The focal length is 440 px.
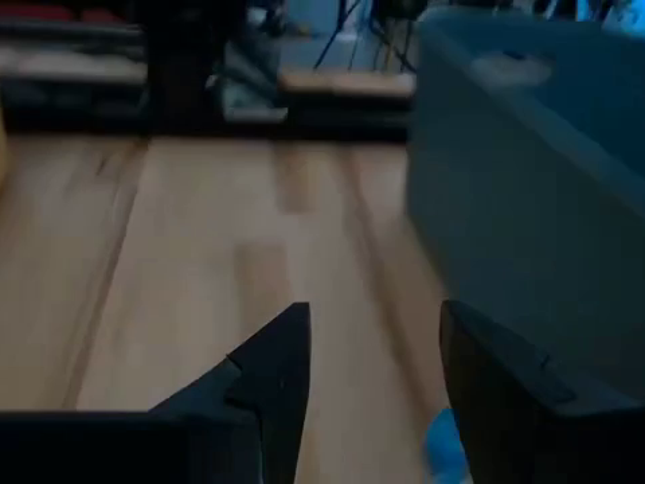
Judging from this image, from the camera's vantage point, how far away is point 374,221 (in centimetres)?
29.6

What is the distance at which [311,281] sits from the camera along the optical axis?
244 millimetres

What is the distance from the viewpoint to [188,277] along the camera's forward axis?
0.24 meters

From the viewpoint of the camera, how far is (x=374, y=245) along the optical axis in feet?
0.91

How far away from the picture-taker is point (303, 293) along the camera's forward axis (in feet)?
0.77

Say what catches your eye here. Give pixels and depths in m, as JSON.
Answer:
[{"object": "lollipop", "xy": [444, 441], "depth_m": 0.167}]

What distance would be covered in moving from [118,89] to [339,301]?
0.905ft

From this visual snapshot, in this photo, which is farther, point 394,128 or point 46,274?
point 394,128

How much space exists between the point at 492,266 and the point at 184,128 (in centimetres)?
26.4

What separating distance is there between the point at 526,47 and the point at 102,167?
1.012 feet

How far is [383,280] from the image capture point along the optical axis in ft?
0.83

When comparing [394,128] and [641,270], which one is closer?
[641,270]

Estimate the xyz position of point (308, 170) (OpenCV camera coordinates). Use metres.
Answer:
(-0.011, -0.056, 0.339)

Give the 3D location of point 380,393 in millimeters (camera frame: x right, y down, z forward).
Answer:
(26, 68, 194)

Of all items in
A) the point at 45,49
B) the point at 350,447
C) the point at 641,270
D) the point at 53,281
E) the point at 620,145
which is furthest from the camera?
the point at 45,49

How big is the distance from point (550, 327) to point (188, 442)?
0.15 metres

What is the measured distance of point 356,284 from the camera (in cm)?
24.7

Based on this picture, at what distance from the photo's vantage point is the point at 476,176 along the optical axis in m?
0.20
